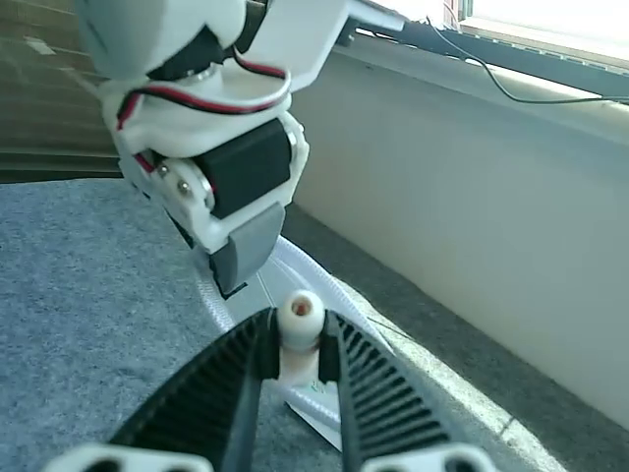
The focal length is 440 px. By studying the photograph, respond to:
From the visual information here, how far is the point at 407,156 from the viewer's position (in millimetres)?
558

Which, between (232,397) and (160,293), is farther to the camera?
(160,293)

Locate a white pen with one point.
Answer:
(301,317)

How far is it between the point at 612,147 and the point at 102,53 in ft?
1.357

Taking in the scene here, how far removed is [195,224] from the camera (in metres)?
0.147

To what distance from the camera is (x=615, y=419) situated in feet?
1.394

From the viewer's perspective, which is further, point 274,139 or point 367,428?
point 274,139

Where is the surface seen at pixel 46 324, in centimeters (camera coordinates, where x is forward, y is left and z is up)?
(36.0, 22.6, -7.2)

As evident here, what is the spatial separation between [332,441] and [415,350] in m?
0.157

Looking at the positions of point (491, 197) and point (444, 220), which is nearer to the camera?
point (491, 197)

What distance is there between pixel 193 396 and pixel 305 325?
3.6 cm

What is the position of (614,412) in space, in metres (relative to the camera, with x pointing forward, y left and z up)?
(0.425, -0.278, -0.169)

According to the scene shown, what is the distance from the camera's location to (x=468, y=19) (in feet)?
2.877

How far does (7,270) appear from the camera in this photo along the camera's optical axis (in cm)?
40.8

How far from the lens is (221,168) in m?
0.139

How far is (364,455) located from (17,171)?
727 millimetres

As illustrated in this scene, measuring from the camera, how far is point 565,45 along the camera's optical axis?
758 millimetres

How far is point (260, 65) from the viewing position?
154 mm
